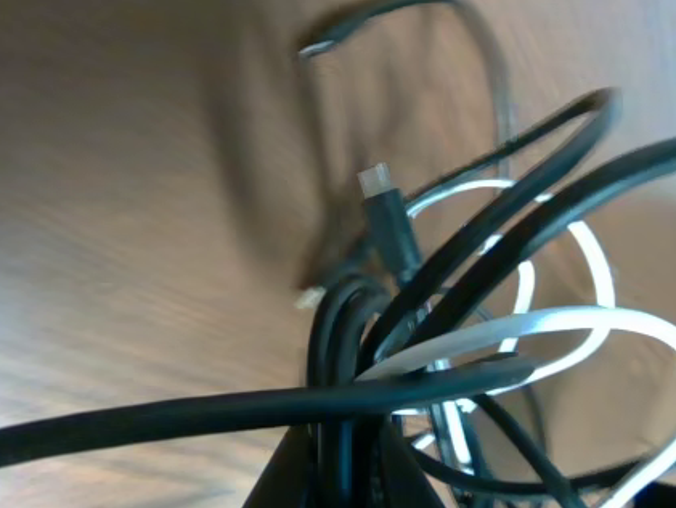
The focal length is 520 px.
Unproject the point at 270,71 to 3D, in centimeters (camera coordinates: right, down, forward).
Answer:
(-2.3, -6.1, 17.7)

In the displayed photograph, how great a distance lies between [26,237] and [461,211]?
20.5 cm

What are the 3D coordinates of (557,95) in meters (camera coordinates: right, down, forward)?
(0.135, -0.097, 0.320)

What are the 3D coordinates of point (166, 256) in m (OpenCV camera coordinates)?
(-0.055, 0.001, 0.168)

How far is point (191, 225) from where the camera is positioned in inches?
6.74

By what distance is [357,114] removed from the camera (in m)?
0.209

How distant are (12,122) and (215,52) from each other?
0.062 metres

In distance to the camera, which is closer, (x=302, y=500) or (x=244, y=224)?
(x=302, y=500)

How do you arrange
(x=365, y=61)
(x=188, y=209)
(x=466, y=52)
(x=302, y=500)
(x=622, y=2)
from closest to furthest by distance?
(x=302, y=500), (x=188, y=209), (x=365, y=61), (x=466, y=52), (x=622, y=2)

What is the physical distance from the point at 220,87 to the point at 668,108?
0.468 meters

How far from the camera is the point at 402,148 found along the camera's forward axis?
0.233m

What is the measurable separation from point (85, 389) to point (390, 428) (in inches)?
4.51

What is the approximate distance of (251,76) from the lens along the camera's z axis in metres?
0.172

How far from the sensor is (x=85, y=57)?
0.137 meters

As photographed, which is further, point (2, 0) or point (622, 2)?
point (622, 2)

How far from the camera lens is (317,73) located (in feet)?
0.623

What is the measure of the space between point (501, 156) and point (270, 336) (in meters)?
0.169

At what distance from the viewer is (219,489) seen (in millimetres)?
209

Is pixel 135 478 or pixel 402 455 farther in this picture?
pixel 135 478

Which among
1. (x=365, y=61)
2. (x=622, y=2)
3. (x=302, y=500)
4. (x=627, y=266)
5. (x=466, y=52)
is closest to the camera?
(x=302, y=500)

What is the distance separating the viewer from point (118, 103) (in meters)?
0.146

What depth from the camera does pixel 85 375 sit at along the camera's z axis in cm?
15.9

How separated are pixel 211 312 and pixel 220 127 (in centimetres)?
6.4
